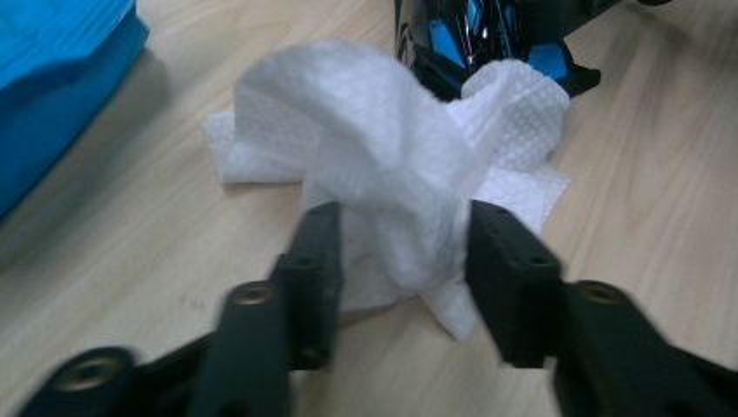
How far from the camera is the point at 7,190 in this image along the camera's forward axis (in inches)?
4.12

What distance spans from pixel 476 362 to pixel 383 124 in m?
0.08

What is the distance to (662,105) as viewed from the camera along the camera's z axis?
0.19 meters

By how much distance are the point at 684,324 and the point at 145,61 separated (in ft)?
0.73

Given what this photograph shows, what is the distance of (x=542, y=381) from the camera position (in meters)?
0.11

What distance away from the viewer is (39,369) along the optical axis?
3.81 inches

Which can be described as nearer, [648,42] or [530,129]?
[530,129]

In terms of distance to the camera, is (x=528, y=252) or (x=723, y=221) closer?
(x=528, y=252)

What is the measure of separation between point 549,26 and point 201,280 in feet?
0.48

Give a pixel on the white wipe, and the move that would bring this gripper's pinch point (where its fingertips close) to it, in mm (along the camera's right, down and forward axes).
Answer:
(397, 164), offset (-4, -17, -33)

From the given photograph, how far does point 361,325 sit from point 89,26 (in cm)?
11.6

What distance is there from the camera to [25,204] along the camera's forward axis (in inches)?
4.50

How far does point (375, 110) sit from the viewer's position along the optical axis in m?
0.08

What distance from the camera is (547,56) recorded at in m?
0.14

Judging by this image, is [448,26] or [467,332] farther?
[448,26]

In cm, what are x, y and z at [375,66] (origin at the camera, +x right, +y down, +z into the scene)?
(0.1, -3.2, 8.4)

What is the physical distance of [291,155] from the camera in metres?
0.11

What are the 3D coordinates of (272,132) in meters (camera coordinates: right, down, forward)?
(-0.026, -0.021, 0.103)
